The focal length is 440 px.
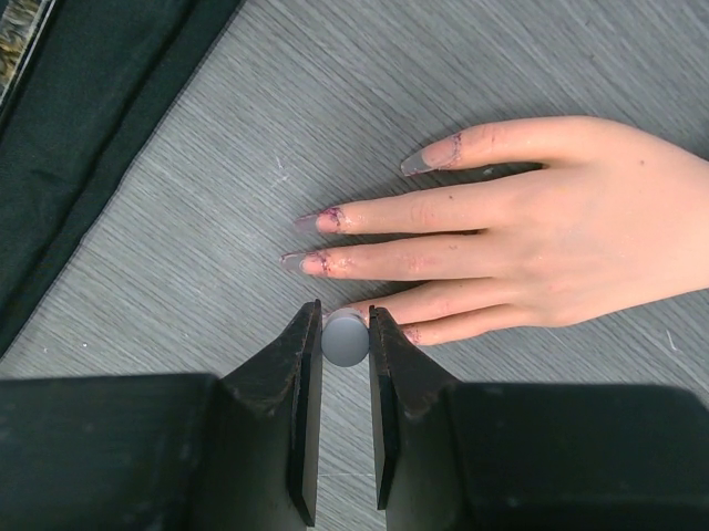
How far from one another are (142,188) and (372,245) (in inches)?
4.05

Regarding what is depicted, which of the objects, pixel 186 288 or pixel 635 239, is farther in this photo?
pixel 186 288

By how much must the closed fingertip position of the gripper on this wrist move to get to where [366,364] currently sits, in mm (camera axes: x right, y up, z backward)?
(8, -31, -63)

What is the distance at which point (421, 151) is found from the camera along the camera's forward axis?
18.3cm

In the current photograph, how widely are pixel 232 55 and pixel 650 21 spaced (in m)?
0.175

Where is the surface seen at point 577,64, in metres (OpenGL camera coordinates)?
(0.094, 0.085, -0.183)

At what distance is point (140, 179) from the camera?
18.6 centimetres

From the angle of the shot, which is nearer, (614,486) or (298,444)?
(614,486)

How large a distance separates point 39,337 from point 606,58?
28.4cm

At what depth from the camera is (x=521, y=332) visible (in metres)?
0.212

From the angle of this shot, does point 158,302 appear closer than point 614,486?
No

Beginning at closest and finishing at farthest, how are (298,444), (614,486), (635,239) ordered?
(614,486)
(298,444)
(635,239)

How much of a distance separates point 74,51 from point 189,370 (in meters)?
0.143

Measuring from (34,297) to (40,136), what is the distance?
0.233 feet

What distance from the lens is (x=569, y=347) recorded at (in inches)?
8.50

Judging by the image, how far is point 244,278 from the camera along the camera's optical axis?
199 millimetres

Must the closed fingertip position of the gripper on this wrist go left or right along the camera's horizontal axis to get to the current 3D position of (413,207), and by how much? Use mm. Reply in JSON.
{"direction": "right", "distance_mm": 25}

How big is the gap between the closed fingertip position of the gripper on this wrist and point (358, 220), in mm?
47

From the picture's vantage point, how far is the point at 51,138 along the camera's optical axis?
171 mm

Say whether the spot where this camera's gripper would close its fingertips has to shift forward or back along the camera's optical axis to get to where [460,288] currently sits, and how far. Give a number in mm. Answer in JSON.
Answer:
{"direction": "forward", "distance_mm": 31}

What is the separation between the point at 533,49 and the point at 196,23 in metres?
0.137

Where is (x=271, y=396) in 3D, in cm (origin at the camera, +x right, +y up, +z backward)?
(-1.4, -2.3, -7.4)

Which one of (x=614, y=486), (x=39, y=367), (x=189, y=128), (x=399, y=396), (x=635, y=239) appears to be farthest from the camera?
(x=39, y=367)

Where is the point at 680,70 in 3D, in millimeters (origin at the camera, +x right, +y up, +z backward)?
(140, 84, -185)

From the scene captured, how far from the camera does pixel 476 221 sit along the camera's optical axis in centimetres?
16.7

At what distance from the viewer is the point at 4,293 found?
0.185 meters

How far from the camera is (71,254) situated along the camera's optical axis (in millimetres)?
193
